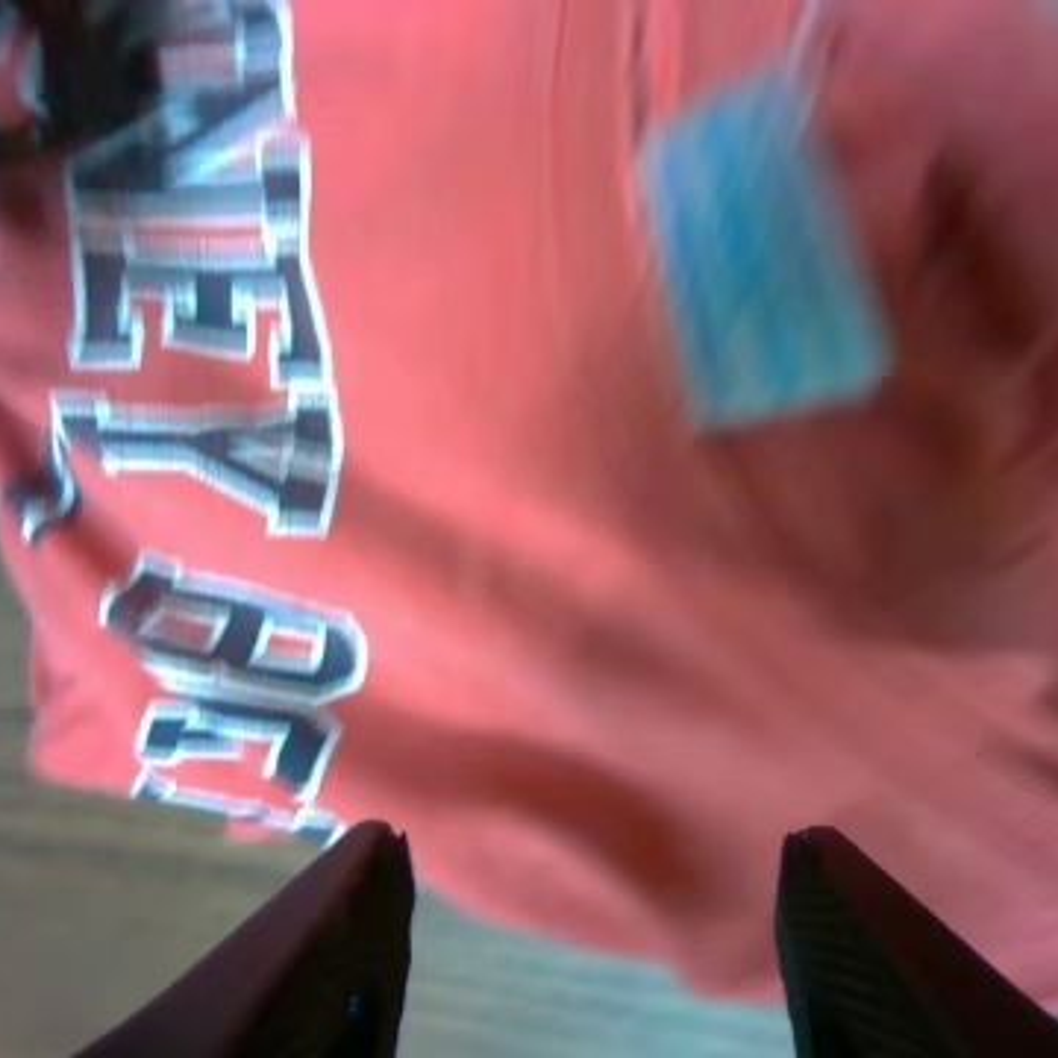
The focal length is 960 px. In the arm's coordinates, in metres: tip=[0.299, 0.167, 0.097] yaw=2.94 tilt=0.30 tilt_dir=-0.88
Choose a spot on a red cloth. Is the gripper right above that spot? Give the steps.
Red cloth: pixel (727, 568)
Going straight down, the gripper lands at: (705, 599)
Error right in the image: about 0.004 m
Error up in the image: about 0.006 m
Image right, in the arm's axes = (cos(yaw), sin(yaw)) = (cos(2.94), sin(2.94)) = (-0.980, 0.200)
Image up, in the arm's axes = (-sin(yaw), cos(yaw)) = (-0.200, -0.980)
Move = error right * image right + error up * image up = 0.004 * (-0.980, 0.200) + 0.006 * (-0.200, -0.980) = (-0.005, -0.005) m
New position = tip + move = (0.299, 0.167) + (-0.005, -0.005) = (0.294, 0.162) m
Length of the move = sqrt((-0.005)^2 + (-0.005)^2) = 0.007 m
Lined up (within 0.02 m)? 0.007 < 0.02, so yes
